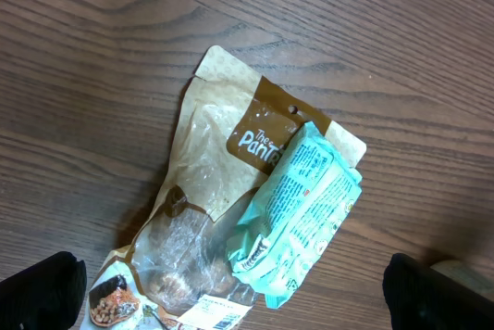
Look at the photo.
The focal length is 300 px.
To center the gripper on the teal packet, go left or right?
Right.
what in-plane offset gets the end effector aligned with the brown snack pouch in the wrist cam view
Right 0.014 meters, up 0.007 meters.
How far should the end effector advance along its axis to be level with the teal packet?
0.109 meters.
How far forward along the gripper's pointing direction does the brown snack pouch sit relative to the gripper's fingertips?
0.135 meters.
